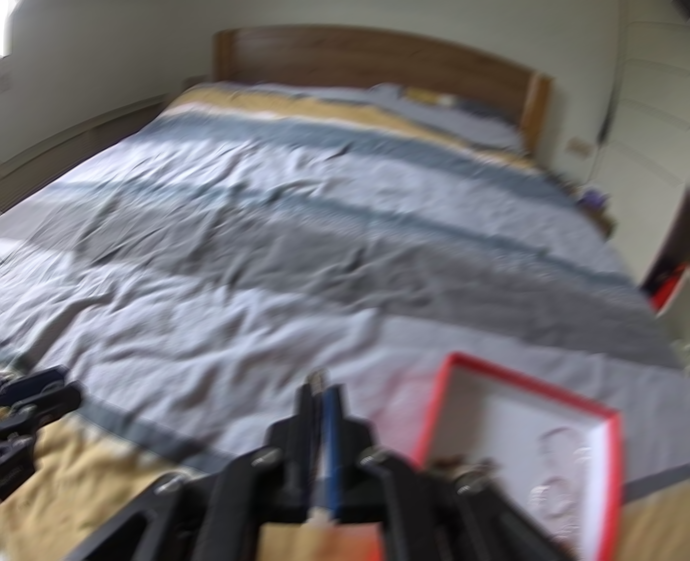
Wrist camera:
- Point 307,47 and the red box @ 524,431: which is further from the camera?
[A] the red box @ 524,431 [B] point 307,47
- B
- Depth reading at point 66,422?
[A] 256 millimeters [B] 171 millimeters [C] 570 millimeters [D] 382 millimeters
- B
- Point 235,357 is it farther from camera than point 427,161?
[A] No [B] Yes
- A
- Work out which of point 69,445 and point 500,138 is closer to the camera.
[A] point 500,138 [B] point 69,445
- B
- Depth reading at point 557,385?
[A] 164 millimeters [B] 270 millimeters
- B
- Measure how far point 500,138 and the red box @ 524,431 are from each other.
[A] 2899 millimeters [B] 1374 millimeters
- B
